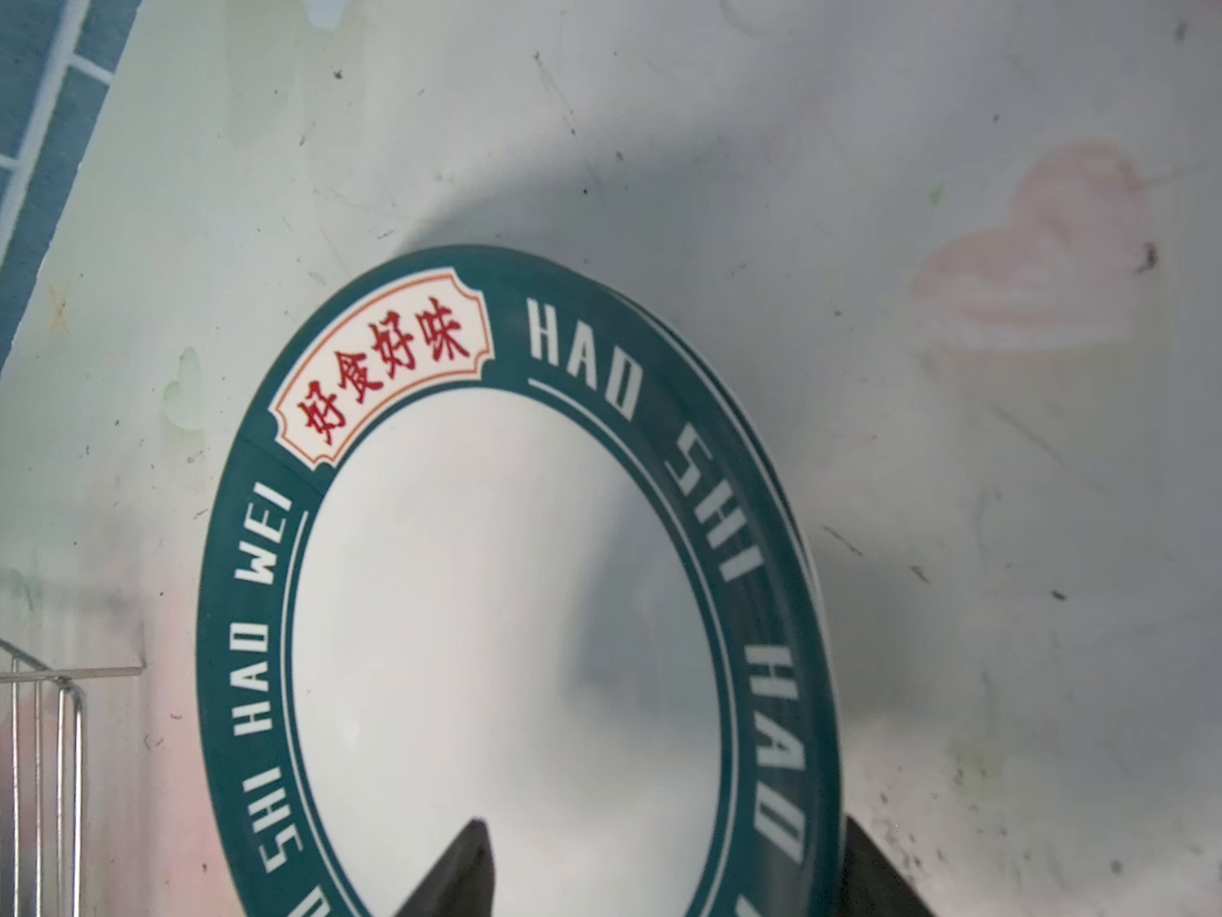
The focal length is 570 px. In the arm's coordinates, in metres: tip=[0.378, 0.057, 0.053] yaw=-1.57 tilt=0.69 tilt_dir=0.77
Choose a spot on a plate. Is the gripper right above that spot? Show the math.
Plate: at (511, 600)
Where the gripper would land: (710, 783)
Gap right in the picture ≈ -0.054 m
Gap up in the picture ≈ 0.032 m
Picture right, in the arm's axes = (cos(yaw), sin(yaw)) = (cos(-1.57), sin(-1.57)) = (0.001, -1.000)
Picture up, in the arm's axes = (-sin(yaw), cos(yaw)) = (1.000, 0.001)
Move = gap right × picture right + gap up × picture up = -0.054 × (0.001, -1.000) + 0.032 × (1.000, 0.001) = (0.032, 0.054) m
Goal = tip + move = (0.378, 0.057) + (0.032, 0.054) = (0.410, 0.111) m
Distance to move = √(0.032² + 0.054²) = 0.063 m
Lined up (within 0.02 m)? 0.063 ≥ 0.02, so no
